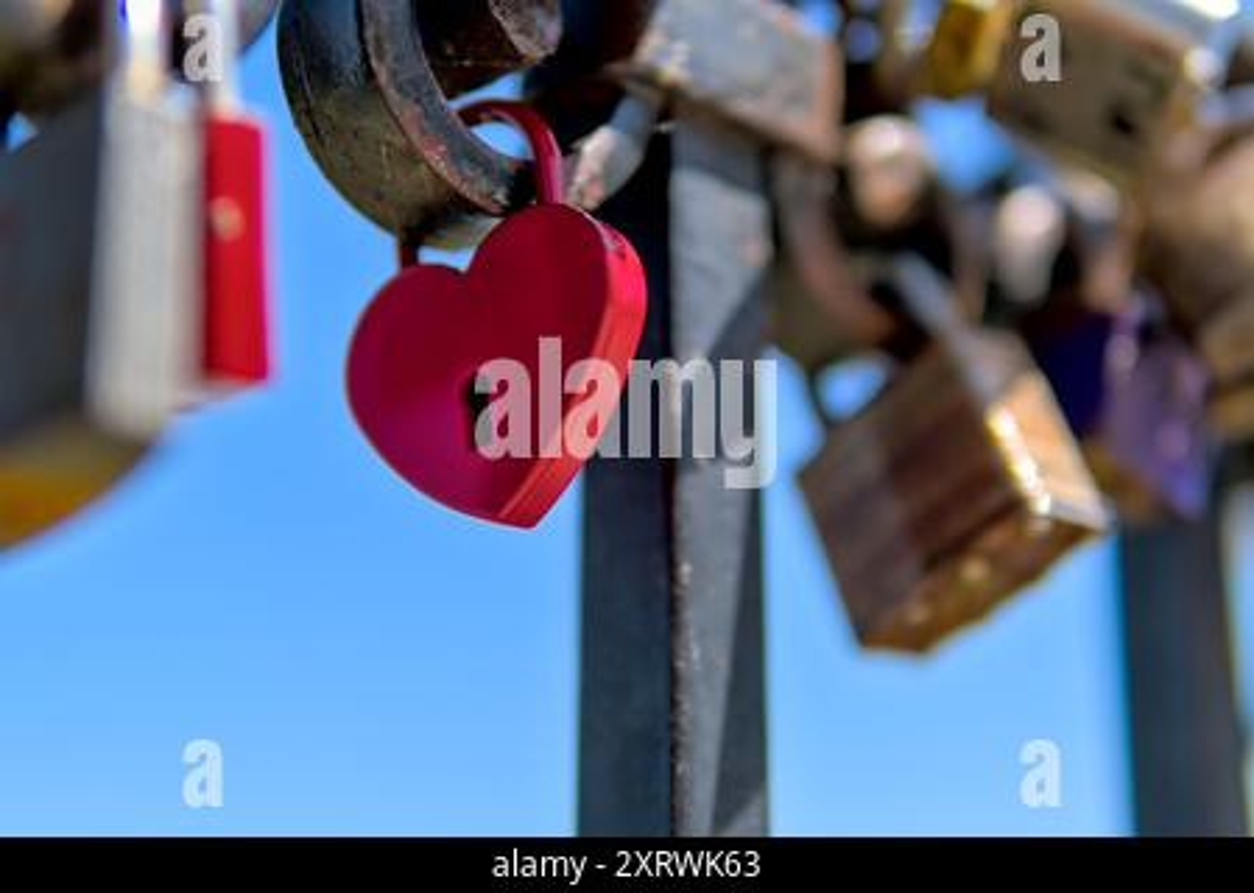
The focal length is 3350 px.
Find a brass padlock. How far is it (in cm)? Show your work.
Pixel: (948, 481)
Edges: (906, 648), (987, 330)
Size in the image = √((987 - 906)² + (648 - 330)²) = 328 px
Physical size ≈ 5.3 cm
Depth = focal length × physical size / size in the image = 3350 × 5.3 / 328 = 54.1 cm
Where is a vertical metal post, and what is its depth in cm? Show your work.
Pixel: (680, 531)
Edges: (663, 833), (702, 124)
Size in the image = √((702 - 663)² + (833 - 124)²) = 710 px
Physical size ≈ 9.5 cm
Depth = focal length × physical size / size in the image = 3350 × 9.5 / 710 = 44.8 cm
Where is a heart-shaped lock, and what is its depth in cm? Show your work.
Pixel: (495, 325)
Edges: (434, 498), (557, 146)
Size in the image = √((557 - 434)² + (498 - 146)²) = 373 px
Physical size ≈ 4.4 cm
Depth = focal length × physical size / size in the image = 3350 × 4.4 / 373 = 39.5 cm
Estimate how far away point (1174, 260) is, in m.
0.632
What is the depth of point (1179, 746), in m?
0.658
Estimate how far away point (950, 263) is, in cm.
61.5
